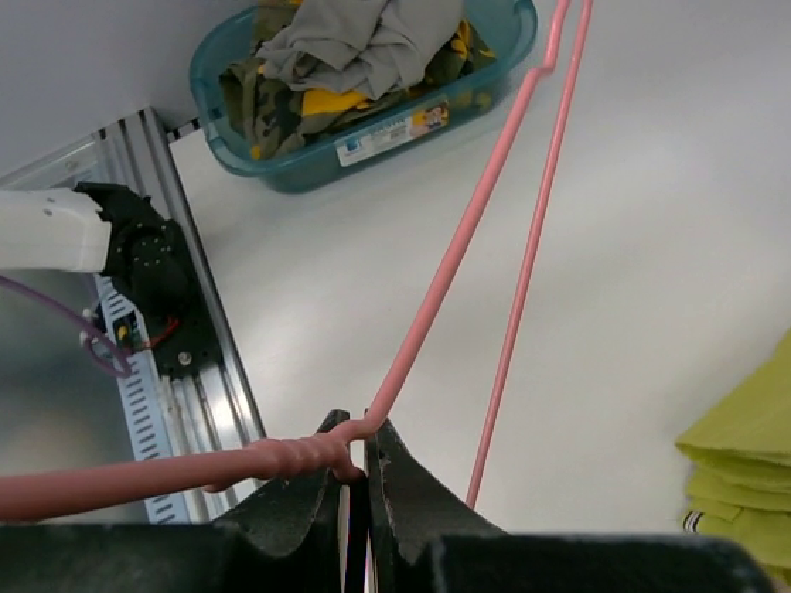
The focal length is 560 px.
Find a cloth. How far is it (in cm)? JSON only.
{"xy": [372, 48], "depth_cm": 52.0}
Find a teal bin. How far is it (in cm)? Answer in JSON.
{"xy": [353, 147], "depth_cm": 57.6}
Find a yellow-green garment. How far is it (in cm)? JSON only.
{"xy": [756, 449], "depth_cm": 28.7}
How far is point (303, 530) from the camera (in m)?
0.072
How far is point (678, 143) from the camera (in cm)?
56.0
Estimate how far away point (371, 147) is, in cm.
58.6
